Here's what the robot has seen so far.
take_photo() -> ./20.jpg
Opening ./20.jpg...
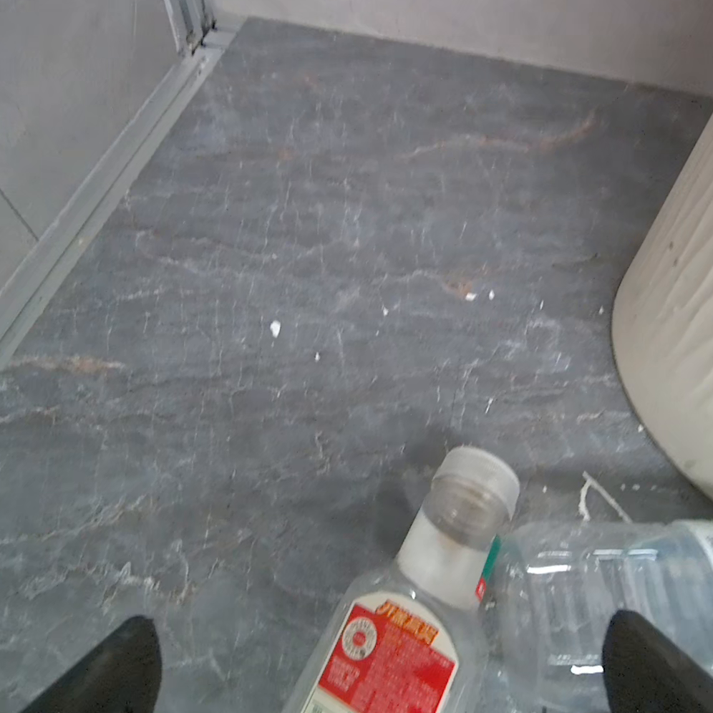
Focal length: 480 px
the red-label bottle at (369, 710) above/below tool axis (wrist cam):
down 0.078 metres
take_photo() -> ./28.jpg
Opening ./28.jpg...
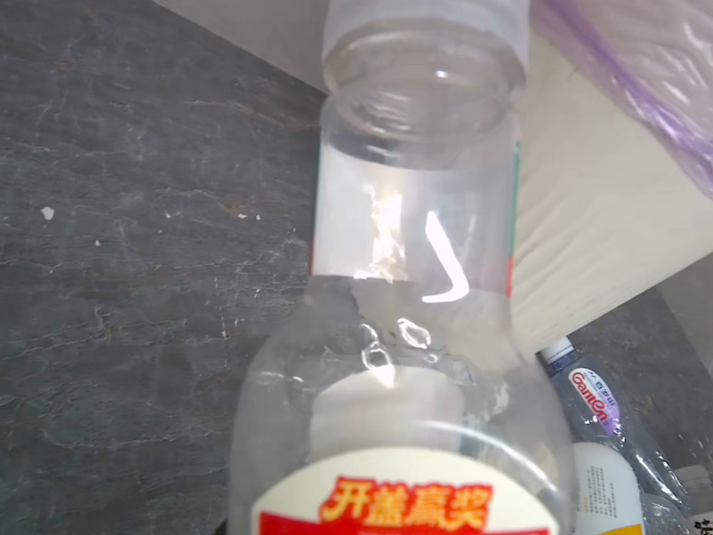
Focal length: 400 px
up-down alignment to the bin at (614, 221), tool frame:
up 0.015 metres
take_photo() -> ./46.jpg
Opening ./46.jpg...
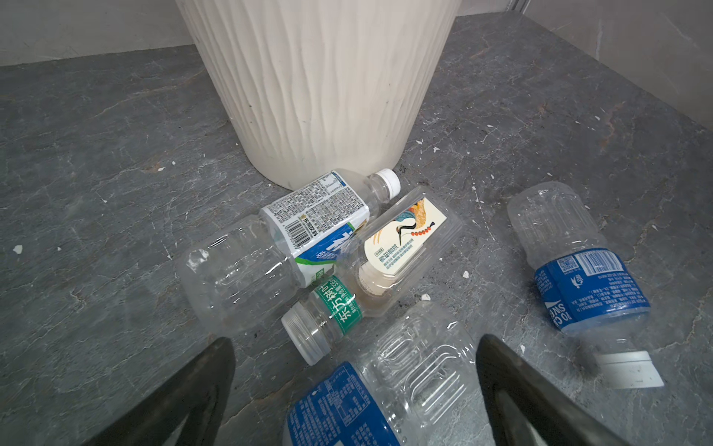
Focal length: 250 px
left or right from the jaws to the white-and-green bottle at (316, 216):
left
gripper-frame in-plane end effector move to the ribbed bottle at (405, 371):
right 0.031 metres, then down 0.063 metres
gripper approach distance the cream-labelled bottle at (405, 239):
0.106 metres
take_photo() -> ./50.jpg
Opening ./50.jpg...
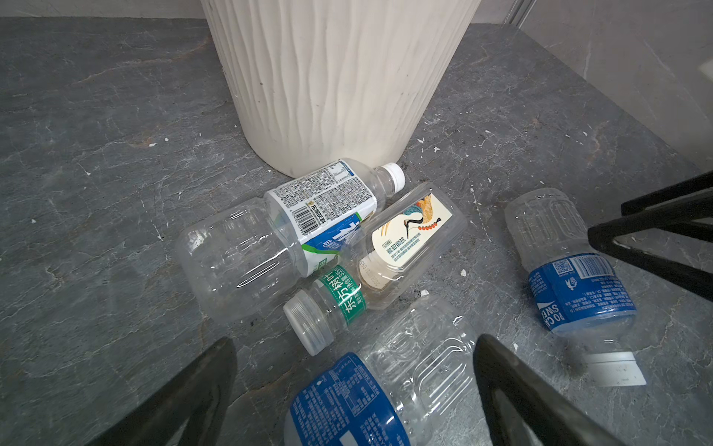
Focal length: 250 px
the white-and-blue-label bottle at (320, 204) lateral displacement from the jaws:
left 0.025 metres
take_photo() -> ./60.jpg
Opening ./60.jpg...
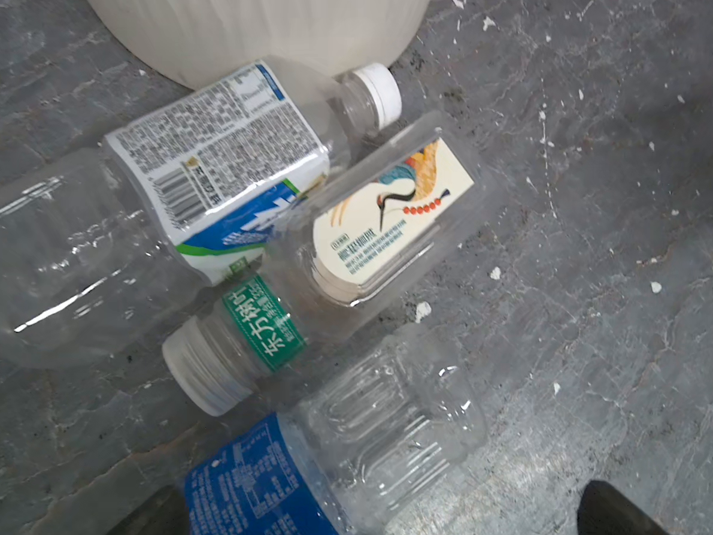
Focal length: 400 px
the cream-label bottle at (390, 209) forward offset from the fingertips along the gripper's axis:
0.108 metres
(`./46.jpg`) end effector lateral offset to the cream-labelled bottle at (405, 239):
right 0.041 metres
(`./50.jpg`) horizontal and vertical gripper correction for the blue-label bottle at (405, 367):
right 0.031 metres, then down 0.058 metres
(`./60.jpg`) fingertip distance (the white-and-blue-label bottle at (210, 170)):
0.132 metres
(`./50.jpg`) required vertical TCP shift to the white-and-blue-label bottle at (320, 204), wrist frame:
up 0.006 metres
